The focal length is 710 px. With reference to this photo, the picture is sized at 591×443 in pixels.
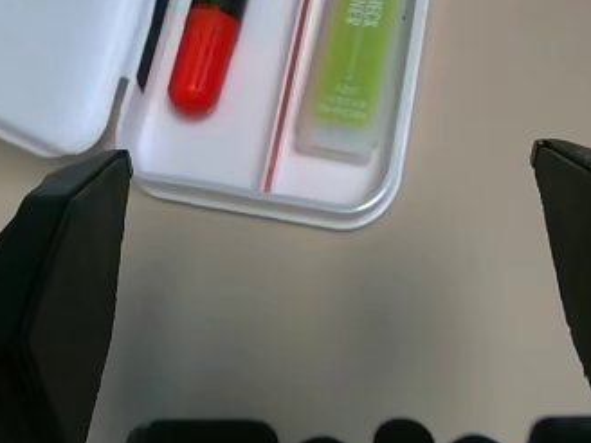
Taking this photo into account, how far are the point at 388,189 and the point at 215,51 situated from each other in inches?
2.68

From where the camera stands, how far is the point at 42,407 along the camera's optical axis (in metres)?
0.09

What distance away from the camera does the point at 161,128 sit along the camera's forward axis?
21.9 cm

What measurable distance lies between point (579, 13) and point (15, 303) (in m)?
0.21

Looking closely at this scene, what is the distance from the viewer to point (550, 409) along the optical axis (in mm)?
198

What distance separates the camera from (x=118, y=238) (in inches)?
4.57

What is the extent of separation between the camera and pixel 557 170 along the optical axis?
0.376 ft

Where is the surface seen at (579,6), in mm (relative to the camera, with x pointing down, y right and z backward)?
(-71, 94, -231)

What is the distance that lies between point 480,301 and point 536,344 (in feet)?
0.06

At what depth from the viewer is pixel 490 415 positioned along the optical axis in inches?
7.79

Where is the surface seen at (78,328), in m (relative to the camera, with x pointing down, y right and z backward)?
(0.014, -0.029, -0.096)

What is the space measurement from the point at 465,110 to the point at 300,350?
9.0cm

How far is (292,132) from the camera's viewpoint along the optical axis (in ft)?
0.72

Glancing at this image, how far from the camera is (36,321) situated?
0.08 metres

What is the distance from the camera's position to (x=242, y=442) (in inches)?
2.65

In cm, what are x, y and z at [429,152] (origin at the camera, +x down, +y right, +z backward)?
(-2.2, 4.1, -21.9)

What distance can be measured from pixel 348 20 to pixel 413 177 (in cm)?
5.3

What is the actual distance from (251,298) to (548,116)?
0.11m
